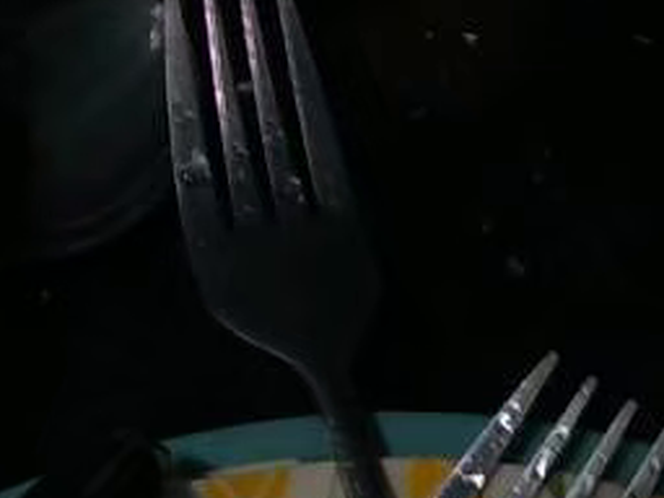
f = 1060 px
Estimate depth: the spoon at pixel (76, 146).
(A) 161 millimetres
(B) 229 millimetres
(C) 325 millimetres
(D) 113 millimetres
(A)
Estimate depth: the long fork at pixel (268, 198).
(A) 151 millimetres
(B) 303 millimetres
(A)
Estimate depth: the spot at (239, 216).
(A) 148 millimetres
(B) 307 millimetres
(A)
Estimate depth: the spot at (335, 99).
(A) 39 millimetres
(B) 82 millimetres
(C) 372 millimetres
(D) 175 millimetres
(D)
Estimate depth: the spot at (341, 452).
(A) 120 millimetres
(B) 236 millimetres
(A)
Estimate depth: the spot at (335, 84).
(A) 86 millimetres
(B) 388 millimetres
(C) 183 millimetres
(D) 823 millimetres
(C)
